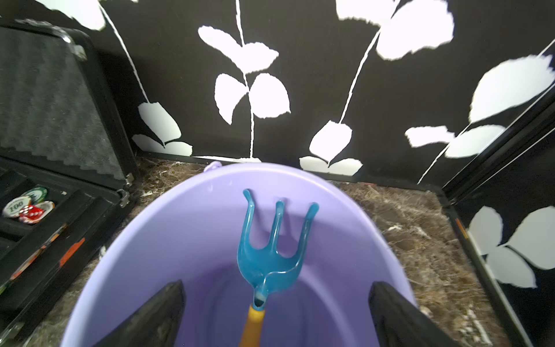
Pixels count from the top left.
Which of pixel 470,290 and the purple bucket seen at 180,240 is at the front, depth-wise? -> the purple bucket seen at 180,240
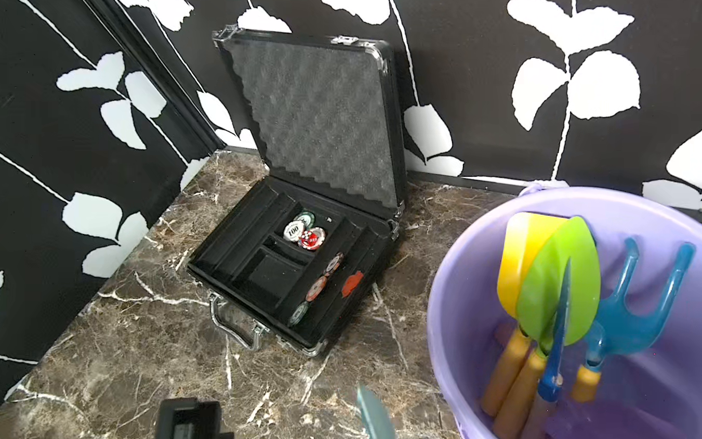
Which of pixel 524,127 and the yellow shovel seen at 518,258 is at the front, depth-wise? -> the yellow shovel seen at 518,258
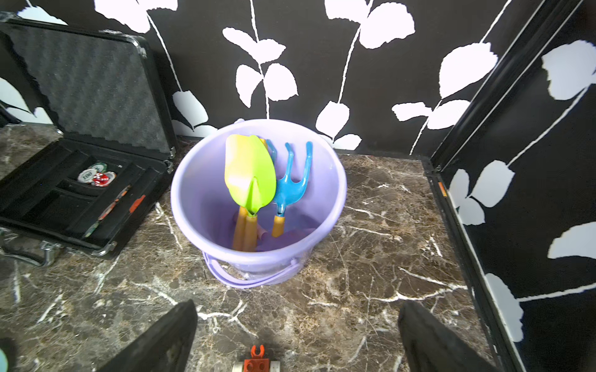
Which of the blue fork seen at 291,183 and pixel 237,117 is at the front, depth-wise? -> the blue fork seen at 291,183
